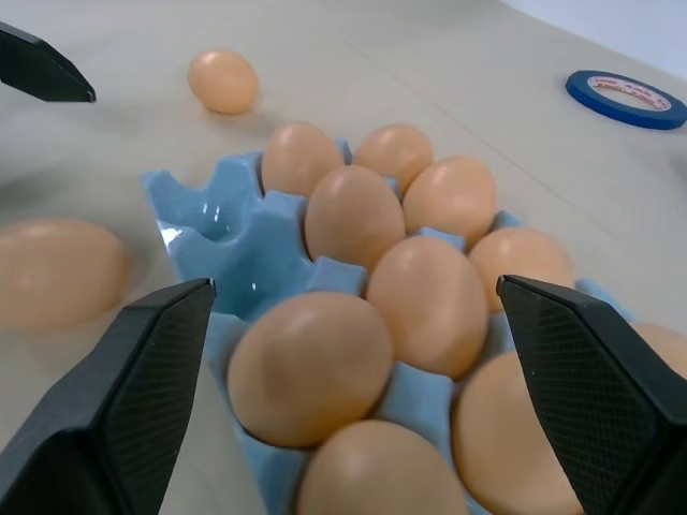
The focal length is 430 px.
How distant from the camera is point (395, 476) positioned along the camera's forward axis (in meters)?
0.09

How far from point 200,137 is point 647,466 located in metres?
0.28

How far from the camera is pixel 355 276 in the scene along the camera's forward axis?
154 millimetres

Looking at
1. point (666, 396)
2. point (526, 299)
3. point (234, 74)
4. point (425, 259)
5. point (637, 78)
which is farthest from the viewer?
point (637, 78)

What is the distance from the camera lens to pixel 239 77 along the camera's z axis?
11.05 inches

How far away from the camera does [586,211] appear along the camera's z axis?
0.908 feet

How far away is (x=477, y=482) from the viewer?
4.47 inches

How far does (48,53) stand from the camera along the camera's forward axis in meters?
0.19

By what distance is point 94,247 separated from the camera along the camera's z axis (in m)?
0.16

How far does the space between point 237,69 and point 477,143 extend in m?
0.18

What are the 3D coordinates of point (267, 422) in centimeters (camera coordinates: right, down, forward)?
(-1.8, 4.3, 11.1)

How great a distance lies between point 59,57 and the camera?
192mm

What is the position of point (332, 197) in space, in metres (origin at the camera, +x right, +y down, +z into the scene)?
(-0.002, -0.023, 0.166)

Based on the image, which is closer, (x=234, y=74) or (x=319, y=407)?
(x=319, y=407)

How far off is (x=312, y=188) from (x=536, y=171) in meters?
0.20

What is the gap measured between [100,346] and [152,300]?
0.049ft

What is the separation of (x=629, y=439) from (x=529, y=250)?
0.350ft

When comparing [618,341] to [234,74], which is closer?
[618,341]

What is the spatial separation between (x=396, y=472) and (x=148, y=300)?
0.213 ft

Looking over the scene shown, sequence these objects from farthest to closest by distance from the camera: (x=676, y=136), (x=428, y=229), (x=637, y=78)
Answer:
(x=637, y=78) > (x=676, y=136) > (x=428, y=229)

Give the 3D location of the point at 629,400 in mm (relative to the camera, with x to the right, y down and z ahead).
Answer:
(42, 21, 60)

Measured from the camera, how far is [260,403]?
0.11 m
